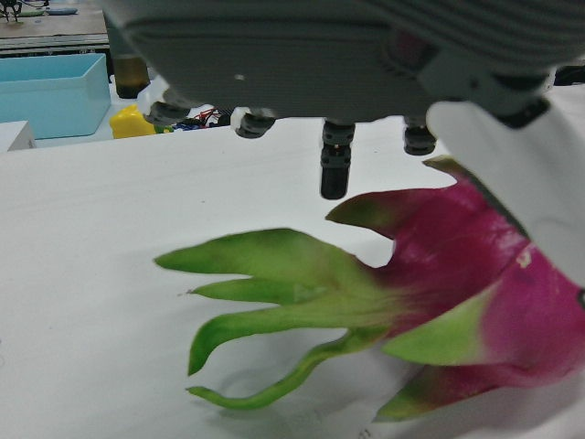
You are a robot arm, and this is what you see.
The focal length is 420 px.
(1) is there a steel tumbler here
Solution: No.
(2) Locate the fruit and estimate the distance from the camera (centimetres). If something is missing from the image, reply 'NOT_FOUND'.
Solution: (475, 274), 18 centimeters
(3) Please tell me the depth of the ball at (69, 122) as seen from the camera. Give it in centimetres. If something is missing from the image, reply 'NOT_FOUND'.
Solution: NOT_FOUND
